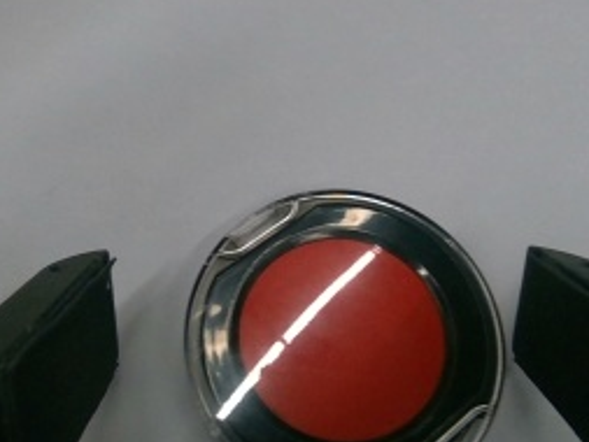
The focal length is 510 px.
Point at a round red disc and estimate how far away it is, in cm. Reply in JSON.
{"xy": [341, 317], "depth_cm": 9.9}
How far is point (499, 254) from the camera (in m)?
0.114
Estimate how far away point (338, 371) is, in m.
0.095
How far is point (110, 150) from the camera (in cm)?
12.4
